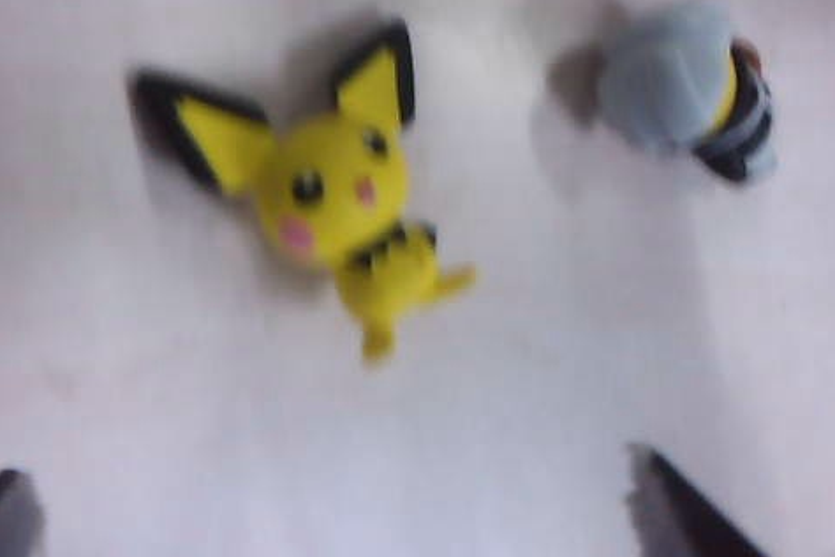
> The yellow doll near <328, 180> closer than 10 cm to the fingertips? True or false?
true
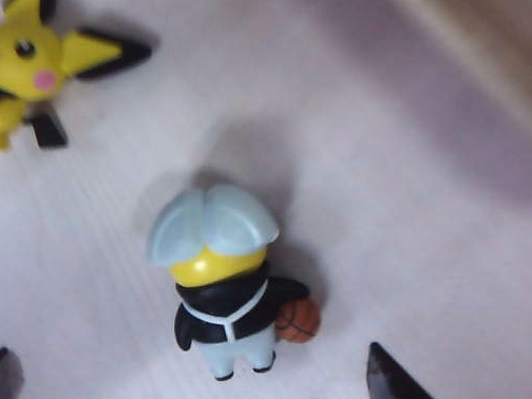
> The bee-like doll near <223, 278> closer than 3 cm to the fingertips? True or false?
false
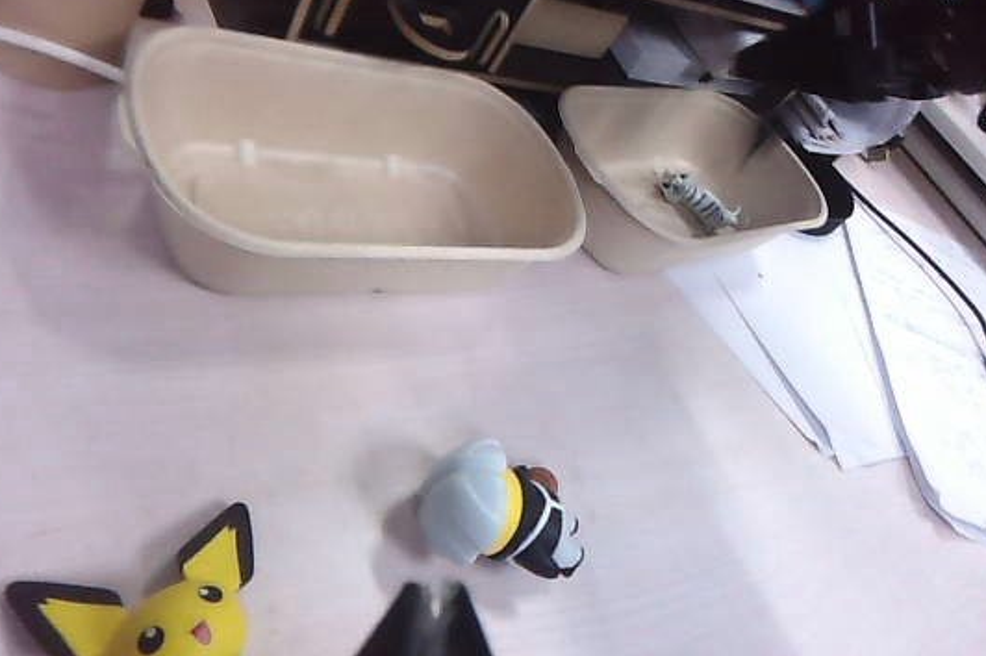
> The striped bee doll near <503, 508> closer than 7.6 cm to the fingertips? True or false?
false
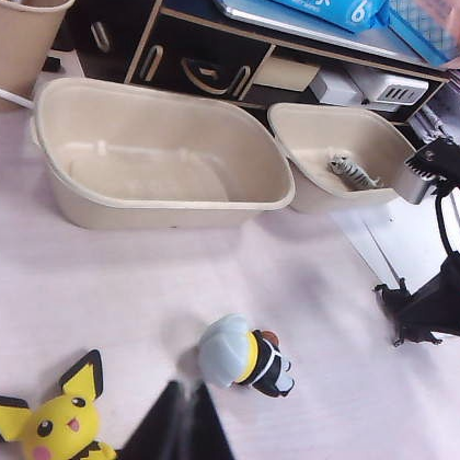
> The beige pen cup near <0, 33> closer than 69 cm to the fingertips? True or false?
true
